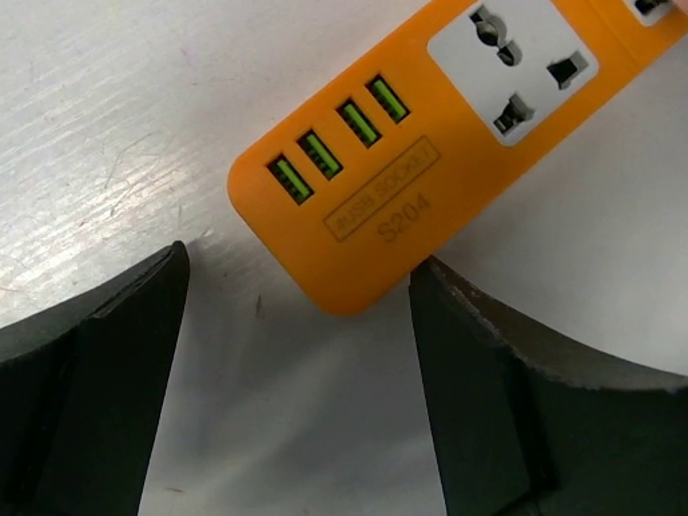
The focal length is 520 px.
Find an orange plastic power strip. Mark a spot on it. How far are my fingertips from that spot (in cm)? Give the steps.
Where the fingertips would meet: at (297, 261), depth ~ 14.9 cm
Orange plastic power strip: at (384, 165), depth ~ 12.6 cm
Forward = object depth - fingertip depth = 12.6 - 14.9 = -2.3 cm
Right of the fingertips ~ 2.2 cm
Down from the fingertips ~ -2.6 cm
Straight-line distance = sqrt(forward**2 + right**2 + down**2) = sqrt((-2.3)**2 + 2.2**2 + (-2.6)**2) = 4.1 cm
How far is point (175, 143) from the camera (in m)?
0.15
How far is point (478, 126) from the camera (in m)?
0.13
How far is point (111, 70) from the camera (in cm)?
15.4
